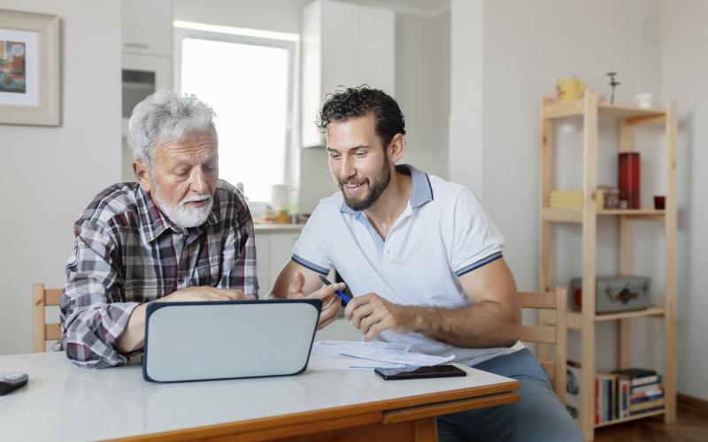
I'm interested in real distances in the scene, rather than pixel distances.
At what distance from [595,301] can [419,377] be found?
7.70ft

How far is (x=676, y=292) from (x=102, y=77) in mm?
3304

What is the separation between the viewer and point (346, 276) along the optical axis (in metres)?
2.04

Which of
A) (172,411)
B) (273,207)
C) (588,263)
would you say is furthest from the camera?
(273,207)

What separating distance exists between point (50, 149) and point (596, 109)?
2485 millimetres

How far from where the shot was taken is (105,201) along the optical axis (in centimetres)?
167

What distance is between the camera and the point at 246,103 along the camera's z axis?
5543 millimetres

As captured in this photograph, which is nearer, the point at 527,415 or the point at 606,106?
the point at 527,415

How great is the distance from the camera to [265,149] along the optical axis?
5582mm

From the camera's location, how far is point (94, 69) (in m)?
2.83

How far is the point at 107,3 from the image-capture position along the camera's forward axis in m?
2.84

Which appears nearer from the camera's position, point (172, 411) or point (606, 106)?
point (172, 411)

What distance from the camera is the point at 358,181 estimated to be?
1938mm

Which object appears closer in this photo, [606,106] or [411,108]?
[606,106]

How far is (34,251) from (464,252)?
1827 millimetres

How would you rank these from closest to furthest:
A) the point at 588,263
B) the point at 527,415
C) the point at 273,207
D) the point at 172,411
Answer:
the point at 172,411
the point at 527,415
the point at 588,263
the point at 273,207

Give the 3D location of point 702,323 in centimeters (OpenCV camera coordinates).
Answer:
(196, 58, 381)

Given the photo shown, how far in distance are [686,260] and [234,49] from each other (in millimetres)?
3644

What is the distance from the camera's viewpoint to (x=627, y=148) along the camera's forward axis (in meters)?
3.87

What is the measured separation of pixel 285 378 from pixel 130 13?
394 cm

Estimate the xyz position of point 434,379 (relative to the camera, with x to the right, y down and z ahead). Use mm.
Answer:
(156, 310, 1318)

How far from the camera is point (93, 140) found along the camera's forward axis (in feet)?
9.30

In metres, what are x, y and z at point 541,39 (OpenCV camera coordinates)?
(0.98, -0.95, 3.54)
